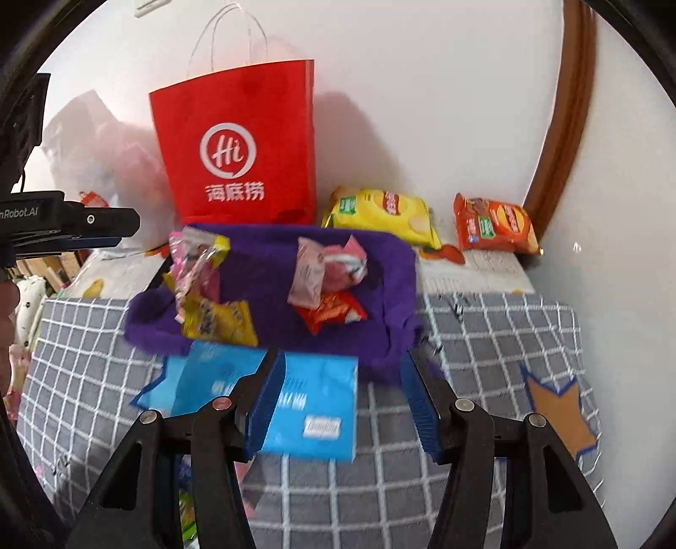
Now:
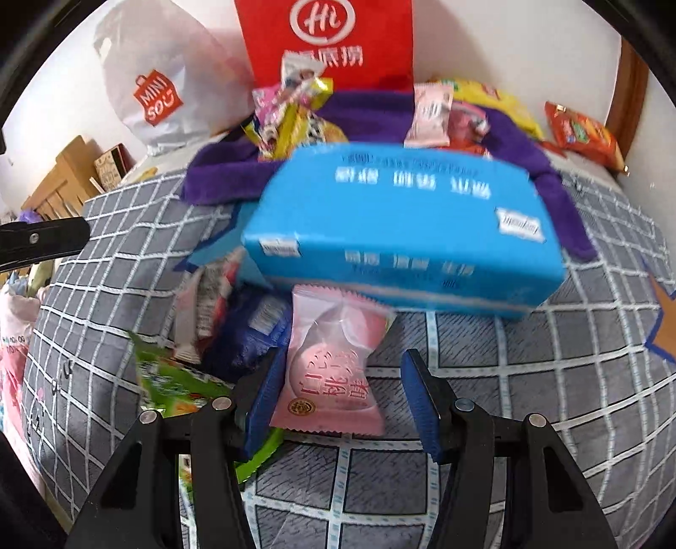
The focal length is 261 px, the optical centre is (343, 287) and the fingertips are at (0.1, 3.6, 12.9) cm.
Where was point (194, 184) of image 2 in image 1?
[133, 337]
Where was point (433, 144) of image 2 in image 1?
[306, 306]
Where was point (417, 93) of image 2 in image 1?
[299, 250]
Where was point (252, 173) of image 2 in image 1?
[171, 343]
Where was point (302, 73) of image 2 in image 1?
[200, 247]
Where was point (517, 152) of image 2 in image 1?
[389, 295]
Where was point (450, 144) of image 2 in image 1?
[321, 304]
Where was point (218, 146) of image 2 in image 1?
[146, 294]
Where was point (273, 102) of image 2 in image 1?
[181, 270]
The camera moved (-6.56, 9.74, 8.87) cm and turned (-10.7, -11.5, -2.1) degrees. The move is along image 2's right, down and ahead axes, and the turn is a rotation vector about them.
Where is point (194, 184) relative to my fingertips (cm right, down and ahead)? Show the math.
Match in image 1: (133, 337)
Lens distortion: too large to triangulate
Estimated depth ≈ 19.9 cm
Right of the camera ≈ -13.7 cm
Down from the camera ≈ -9.5 cm
From the fingertips = (right, down, depth) - fingertips = (-13.7, -9.5, 19.9) - (0.1, 3.6, 12.9) = (-13.8, -13.1, 7.0) cm
Would closing now pinch that exact spot? no
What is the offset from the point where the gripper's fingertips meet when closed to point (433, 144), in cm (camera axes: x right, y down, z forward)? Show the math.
Match in image 1: (306, 306)
Lens distortion: too large to triangulate
Estimated depth ≈ 20.4 cm
Right of the camera ≈ 8.3 cm
Down from the camera ≈ -13.2 cm
From the fingertips = (right, down, depth) - fingertips = (8.3, -13.2, 20.4) - (0.1, 3.6, 12.9) = (8.2, -16.8, 7.5) cm
Would closing now pinch that exact spot? no
